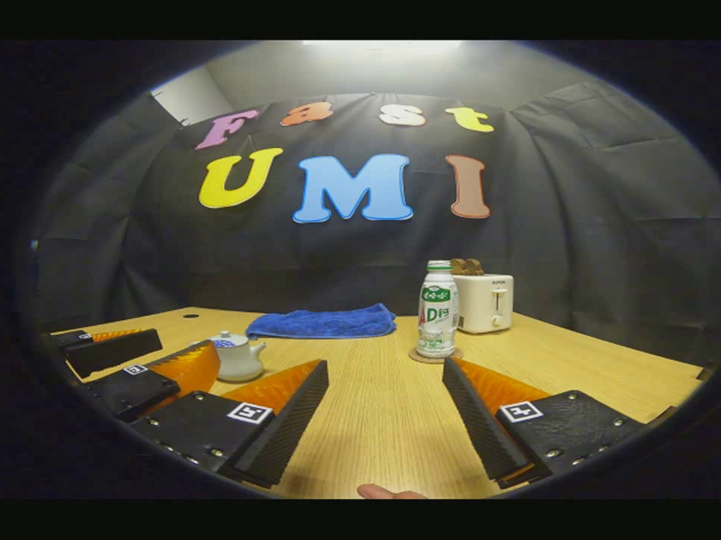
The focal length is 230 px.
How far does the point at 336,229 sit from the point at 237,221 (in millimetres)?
361

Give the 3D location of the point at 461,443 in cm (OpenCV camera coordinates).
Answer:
(8.7, 17.0, 12.0)

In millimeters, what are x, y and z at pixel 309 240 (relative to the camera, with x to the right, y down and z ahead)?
(-151, -101, 663)

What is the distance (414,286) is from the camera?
65.9cm

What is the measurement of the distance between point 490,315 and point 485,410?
456 millimetres

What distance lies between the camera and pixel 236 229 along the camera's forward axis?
2.232 feet

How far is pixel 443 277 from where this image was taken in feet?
1.04

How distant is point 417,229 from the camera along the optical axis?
653mm

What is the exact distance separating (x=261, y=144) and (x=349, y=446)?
96.9 cm

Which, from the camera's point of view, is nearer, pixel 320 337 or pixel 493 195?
pixel 320 337

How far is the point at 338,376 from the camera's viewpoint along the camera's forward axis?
0.28 metres

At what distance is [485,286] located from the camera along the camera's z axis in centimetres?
45.1

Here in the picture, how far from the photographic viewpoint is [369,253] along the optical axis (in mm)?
659

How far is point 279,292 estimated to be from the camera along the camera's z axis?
0.68 metres

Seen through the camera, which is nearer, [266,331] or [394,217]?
[266,331]

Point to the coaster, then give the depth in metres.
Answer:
[435, 355], 0.319 metres

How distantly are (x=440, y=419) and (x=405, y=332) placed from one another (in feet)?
1.03

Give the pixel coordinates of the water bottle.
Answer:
[437, 309]

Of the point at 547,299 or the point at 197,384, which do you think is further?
the point at 547,299

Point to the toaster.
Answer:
[487, 304]
